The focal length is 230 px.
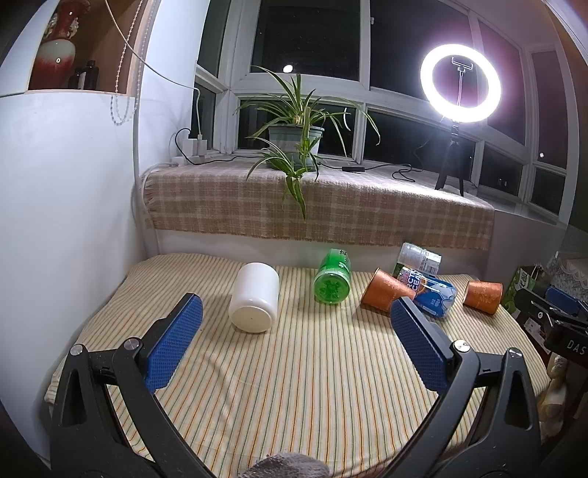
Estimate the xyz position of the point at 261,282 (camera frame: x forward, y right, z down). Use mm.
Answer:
(325, -48, 72)

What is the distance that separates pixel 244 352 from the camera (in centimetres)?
27.4

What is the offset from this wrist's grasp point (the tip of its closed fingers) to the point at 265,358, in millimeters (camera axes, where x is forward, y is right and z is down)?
(136, -38, 131)

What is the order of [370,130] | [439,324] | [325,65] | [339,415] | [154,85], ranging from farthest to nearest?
[370,130], [325,65], [154,85], [439,324], [339,415]

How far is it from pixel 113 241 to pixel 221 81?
0.919 meters

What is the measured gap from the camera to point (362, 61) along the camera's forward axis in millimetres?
866

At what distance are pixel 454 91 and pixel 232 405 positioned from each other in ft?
2.682

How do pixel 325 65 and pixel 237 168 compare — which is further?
pixel 325 65

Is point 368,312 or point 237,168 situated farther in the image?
point 237,168

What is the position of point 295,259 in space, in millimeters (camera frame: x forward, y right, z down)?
(501, 4, 56)

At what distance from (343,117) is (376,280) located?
0.979 metres

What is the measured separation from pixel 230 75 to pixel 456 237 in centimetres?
116.4

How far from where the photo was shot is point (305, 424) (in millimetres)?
180

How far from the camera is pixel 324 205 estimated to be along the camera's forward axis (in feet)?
1.482

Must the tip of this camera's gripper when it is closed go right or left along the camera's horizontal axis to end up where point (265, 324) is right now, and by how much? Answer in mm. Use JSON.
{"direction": "left", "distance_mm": 40}

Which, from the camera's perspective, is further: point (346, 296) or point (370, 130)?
point (370, 130)

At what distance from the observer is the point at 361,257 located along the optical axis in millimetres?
497

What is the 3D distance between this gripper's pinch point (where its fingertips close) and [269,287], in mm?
205

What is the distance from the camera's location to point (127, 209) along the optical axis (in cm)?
41.2

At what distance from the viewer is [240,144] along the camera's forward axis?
110.3cm

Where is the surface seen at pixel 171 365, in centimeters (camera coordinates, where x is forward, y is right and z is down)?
(6.8, -4.8, 5.2)

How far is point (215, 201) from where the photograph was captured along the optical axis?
17.54 inches

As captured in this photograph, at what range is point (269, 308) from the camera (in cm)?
29.4

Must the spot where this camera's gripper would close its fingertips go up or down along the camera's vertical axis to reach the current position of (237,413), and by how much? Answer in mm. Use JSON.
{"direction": "down", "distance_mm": 164}

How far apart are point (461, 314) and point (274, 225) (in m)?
0.441

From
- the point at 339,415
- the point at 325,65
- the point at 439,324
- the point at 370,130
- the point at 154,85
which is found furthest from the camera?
the point at 370,130

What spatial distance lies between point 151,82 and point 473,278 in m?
0.987
